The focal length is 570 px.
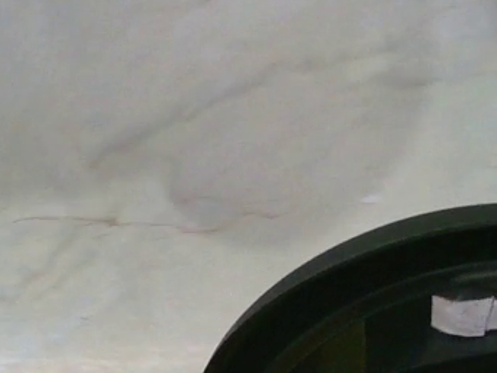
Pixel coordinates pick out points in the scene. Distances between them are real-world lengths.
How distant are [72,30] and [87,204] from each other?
0.047 meters

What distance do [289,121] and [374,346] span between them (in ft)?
0.326

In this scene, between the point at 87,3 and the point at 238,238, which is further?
the point at 238,238

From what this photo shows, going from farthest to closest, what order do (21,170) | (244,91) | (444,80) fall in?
(444,80), (244,91), (21,170)

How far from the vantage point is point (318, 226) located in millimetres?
191

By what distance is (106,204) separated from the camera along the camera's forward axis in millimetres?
163

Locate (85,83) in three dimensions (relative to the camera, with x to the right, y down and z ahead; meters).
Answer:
(-0.045, -0.028, 0.158)

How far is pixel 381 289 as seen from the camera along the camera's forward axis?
0.071 metres

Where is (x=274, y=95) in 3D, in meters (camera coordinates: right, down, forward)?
(0.008, -0.027, 0.180)

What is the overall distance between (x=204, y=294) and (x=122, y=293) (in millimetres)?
26

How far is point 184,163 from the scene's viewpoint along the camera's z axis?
17.1cm

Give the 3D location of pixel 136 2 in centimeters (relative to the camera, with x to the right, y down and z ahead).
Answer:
(-3.1, -5.0, 16.1)

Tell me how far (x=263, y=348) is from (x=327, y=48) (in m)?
0.130

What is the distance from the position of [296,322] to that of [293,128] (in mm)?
116

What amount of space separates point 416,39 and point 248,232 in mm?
84

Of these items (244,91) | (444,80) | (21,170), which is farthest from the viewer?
(444,80)

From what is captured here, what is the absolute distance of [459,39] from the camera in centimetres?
20.4

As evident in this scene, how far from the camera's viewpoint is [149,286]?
0.171 metres

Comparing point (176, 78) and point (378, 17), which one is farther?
point (378, 17)

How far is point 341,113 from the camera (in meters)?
0.190

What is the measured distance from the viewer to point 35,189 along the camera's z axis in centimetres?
15.5

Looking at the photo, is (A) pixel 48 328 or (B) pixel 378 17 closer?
(A) pixel 48 328

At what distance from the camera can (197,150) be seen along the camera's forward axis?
17.2 centimetres
